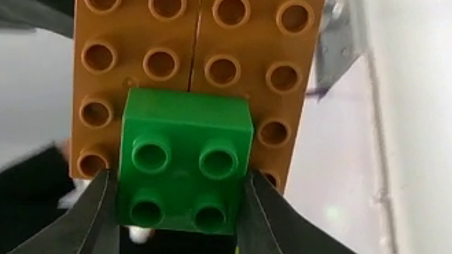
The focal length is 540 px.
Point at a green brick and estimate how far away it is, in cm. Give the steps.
Position in the image: (183, 158)
Edge pixels: (177, 229), (191, 92)
Apparent size = √((191 - 177)² + (229 - 92)²) = 138 px
Real size ≈ 3.5 cm
Depth = focal length × real size / apparent size = 540 × 3.5 / 138 = 13.7 cm
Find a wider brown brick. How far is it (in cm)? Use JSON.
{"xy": [198, 39], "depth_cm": 13.4}
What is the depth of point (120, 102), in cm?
14.2
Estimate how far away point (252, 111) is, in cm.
14.3
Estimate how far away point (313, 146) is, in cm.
58.4
